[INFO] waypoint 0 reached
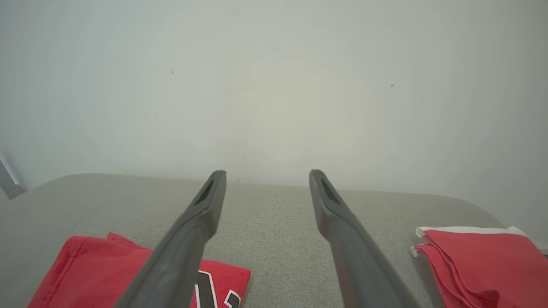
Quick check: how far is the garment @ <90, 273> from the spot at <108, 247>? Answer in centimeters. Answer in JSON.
{"answer_cm": 3.3}

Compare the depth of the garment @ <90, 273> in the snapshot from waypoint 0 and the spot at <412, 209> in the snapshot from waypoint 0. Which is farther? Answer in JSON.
{"answer": "spot at <412, 209> in the snapshot from waypoint 0"}

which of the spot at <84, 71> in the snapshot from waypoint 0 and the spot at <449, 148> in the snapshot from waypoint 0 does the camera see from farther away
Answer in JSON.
{"answer": "spot at <84, 71> in the snapshot from waypoint 0"}

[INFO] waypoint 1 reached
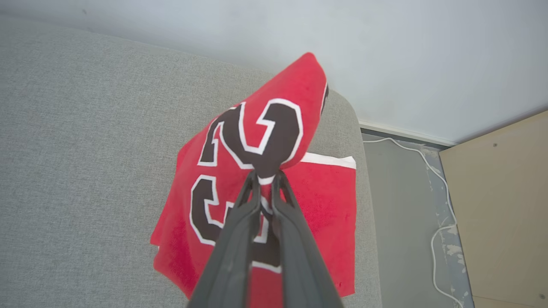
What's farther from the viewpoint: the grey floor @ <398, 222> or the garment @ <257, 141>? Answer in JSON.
{"answer": "grey floor"}

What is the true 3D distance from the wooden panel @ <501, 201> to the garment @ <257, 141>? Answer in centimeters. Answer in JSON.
{"answer_cm": 94.3}

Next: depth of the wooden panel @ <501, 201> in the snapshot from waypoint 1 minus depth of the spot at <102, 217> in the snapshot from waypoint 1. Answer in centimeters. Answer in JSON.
{"answer_cm": 43.1}

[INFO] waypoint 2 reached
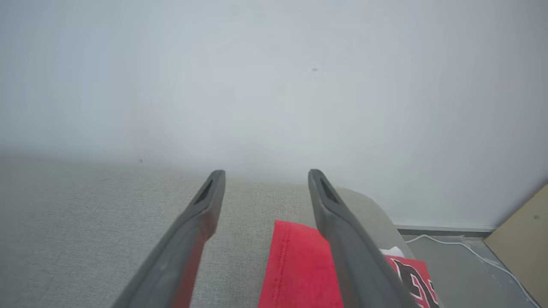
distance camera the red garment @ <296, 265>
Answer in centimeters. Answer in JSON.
{"answer_cm": 21.1}

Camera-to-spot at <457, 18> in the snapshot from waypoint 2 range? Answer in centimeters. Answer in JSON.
{"answer_cm": 39.6}

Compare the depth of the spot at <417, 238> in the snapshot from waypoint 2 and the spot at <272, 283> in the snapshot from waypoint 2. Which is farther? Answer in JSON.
{"answer": "spot at <417, 238> in the snapshot from waypoint 2"}

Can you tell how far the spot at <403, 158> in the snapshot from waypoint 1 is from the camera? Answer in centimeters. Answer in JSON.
{"answer_cm": 81.1}

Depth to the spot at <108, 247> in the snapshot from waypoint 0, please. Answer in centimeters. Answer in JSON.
{"answer_cm": 23.3}

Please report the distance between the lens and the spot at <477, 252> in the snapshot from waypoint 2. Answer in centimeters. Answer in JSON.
{"answer_cm": 74.5}

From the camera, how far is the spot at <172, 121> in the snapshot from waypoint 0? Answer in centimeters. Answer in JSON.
{"answer_cm": 61.9}

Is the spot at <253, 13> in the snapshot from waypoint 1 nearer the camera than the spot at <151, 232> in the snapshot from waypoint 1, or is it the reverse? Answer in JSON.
{"answer": "spot at <151, 232> in the snapshot from waypoint 1"}

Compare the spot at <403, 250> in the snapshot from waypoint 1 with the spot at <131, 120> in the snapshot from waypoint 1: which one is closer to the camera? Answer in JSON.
{"answer": "spot at <131, 120> in the snapshot from waypoint 1"}

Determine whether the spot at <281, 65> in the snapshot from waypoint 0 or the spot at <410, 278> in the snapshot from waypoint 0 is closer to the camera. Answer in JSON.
{"answer": "spot at <410, 278> in the snapshot from waypoint 0"}

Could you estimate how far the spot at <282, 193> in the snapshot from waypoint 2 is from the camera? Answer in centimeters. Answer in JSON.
{"answer_cm": 39.9}

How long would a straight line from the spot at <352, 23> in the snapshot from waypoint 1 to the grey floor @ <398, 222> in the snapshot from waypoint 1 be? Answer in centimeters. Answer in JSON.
{"answer_cm": 62.2}

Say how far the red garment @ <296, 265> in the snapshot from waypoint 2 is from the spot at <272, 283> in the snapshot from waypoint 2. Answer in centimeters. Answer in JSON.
{"answer_cm": 2.8}

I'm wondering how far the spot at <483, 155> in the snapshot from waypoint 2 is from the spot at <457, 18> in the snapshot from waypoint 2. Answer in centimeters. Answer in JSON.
{"answer_cm": 41.2}

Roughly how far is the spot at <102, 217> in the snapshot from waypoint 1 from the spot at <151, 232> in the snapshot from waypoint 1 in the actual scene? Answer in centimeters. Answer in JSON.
{"answer_cm": 5.1}

